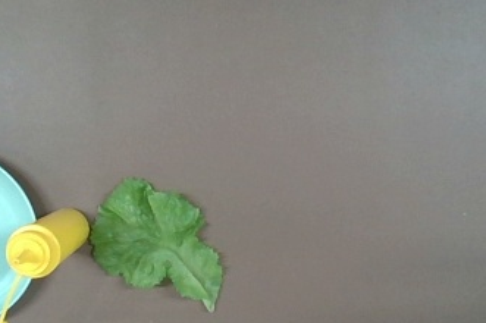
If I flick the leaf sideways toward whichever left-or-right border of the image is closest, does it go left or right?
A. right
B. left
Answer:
B.
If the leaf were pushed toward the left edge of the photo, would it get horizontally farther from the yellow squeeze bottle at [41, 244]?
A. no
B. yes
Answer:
A.
